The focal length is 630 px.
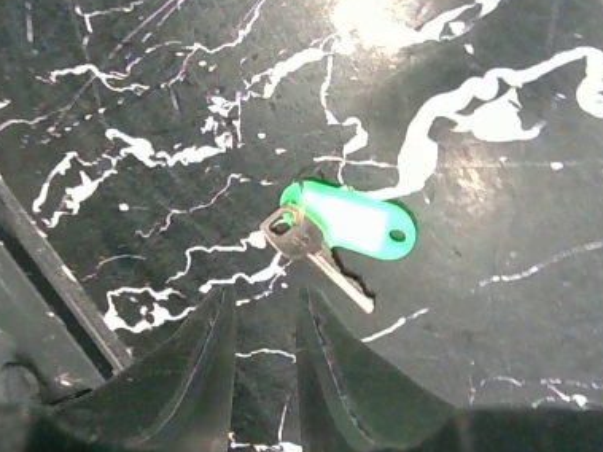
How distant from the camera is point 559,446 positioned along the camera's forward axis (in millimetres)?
33

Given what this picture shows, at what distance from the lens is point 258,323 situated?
262mm

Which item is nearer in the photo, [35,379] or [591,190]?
[591,190]

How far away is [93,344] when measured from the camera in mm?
325

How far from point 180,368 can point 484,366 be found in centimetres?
16.8

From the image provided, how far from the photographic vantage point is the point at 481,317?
224 millimetres

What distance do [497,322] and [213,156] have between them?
0.384ft

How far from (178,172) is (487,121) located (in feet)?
0.373

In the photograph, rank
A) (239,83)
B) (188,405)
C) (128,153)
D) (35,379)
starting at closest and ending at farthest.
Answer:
(188,405) → (239,83) → (128,153) → (35,379)

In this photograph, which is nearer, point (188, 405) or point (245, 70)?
point (188, 405)

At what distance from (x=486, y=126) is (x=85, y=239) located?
17.6 cm

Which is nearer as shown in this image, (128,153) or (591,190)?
(591,190)

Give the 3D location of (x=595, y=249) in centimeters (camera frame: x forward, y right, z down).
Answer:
(19.8, 9.1, 0.7)

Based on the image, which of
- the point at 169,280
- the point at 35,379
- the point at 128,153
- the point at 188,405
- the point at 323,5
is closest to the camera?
the point at 188,405

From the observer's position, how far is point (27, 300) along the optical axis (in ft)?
1.028

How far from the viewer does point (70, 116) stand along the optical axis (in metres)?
0.242

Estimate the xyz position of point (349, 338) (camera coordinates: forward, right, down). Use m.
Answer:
(0.108, 0.008, 0.019)

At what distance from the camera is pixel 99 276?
28.1 centimetres

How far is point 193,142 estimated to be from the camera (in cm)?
22.9

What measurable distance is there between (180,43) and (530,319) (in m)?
0.153

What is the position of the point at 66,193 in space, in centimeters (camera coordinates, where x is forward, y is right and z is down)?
(26.3, -10.1, -1.4)

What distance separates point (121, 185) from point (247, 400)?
0.114 meters

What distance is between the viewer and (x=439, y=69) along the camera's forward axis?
0.614 feet
